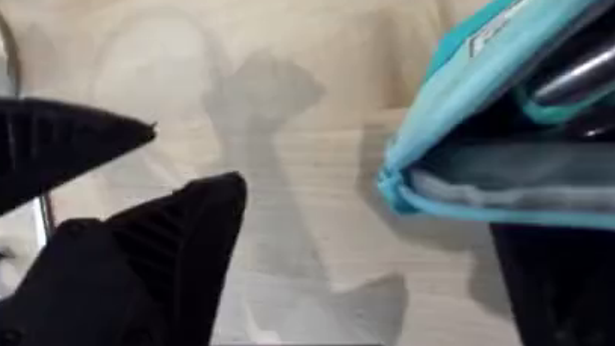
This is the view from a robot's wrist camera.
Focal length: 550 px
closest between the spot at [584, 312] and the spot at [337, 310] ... The spot at [584, 312].
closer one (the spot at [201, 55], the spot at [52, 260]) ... The spot at [52, 260].
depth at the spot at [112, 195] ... 43.9 cm.
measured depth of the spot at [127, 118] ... 21.1 cm.
